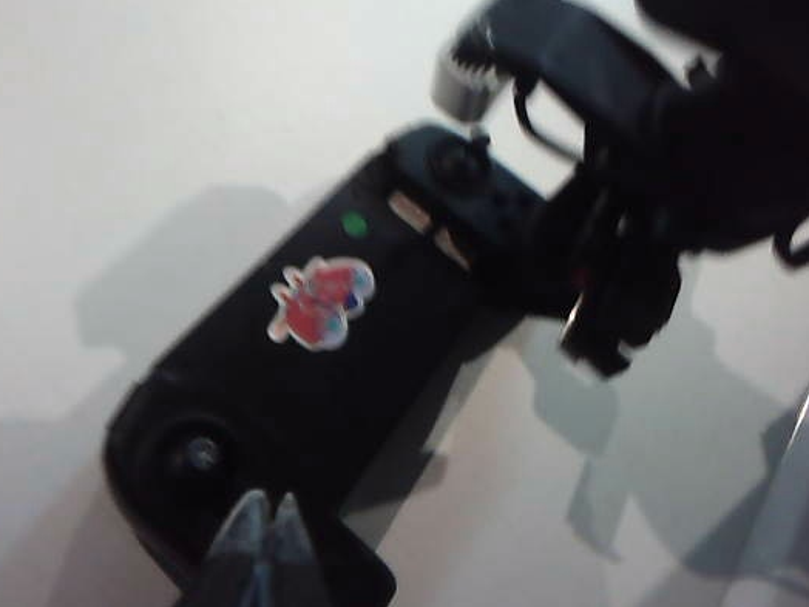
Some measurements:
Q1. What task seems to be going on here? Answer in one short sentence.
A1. A gripper seems to be reaching toward a black device on a white surface.

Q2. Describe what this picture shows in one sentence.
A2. A blurry view of a black, rounded device with a red and white sticker and a green dot on it, lying on a white surface, with pointed gripper tips at the bottom and a dark mechanical object at the upper right.

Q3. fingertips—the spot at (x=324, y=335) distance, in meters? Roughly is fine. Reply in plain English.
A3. Straight-line range from the fingertips to the spot at (x=324, y=335): 0.18 m.

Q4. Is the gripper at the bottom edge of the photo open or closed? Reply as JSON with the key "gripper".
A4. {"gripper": "slightly open"}

